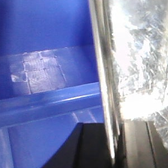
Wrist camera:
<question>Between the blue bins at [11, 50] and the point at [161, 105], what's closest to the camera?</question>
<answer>The point at [161, 105], by the look of it.</answer>
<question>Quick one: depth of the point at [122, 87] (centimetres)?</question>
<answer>Depth: 17.0 cm.</answer>
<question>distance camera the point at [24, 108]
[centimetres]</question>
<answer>The point at [24, 108] sits about 26.0 cm away.</answer>
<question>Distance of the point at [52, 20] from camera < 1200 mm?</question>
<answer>Yes</answer>
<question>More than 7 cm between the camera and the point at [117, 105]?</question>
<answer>Yes</answer>
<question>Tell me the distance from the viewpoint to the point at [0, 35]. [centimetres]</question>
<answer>50.9 cm, roughly.</answer>
